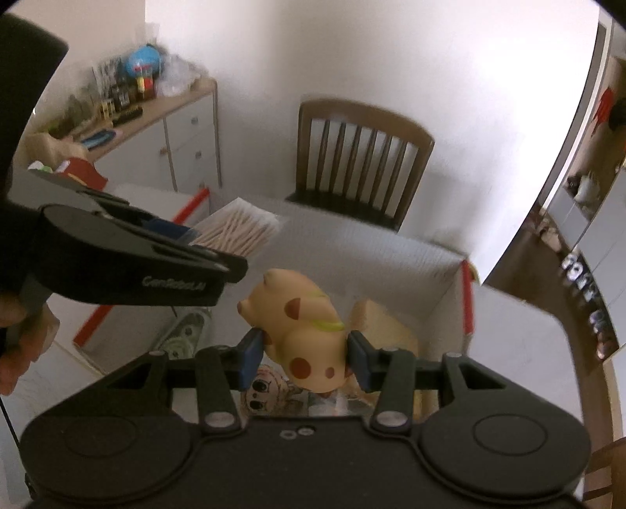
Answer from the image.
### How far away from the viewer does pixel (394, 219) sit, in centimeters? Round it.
100 cm.

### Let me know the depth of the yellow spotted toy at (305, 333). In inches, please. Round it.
5 in.

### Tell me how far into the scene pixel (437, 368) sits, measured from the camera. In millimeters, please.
86 mm.

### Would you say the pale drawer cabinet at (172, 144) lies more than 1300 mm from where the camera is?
No.

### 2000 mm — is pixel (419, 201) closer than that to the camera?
Yes.

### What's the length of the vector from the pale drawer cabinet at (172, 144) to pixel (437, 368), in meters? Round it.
0.92 m.

